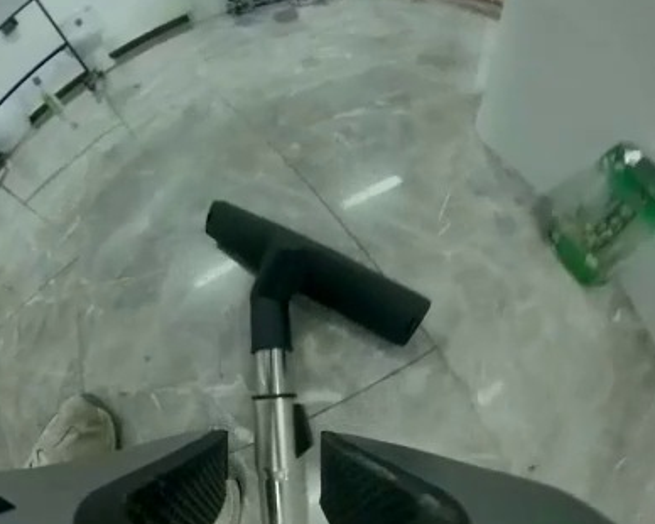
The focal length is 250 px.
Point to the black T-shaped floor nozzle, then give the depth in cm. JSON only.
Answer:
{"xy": [313, 274], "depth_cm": 23.7}

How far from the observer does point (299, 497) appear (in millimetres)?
160

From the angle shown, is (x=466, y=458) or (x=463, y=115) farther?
(x=463, y=115)

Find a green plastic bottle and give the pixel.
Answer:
(610, 217)

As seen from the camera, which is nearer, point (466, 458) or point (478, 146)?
point (466, 458)

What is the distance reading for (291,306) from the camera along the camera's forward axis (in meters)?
0.266

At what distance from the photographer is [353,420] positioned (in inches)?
8.07

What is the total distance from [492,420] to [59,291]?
2.133 feet

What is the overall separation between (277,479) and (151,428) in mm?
161

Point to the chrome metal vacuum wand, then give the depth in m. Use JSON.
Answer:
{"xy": [267, 372], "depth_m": 0.196}

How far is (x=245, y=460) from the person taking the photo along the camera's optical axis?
184 mm

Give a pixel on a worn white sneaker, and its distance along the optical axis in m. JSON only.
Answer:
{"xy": [75, 425], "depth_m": 0.154}

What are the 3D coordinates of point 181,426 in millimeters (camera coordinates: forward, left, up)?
(199, 145, -168)

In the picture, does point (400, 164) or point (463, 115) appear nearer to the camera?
point (400, 164)

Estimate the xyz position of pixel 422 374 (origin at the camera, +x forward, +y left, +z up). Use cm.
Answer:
(22.5, -9.2, -10.0)

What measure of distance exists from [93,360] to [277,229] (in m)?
0.307

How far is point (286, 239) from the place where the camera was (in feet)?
0.802

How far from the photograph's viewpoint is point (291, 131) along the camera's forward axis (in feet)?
1.456

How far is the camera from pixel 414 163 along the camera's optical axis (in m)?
0.377

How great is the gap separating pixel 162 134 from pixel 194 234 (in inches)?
15.35

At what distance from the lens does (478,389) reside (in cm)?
21.5
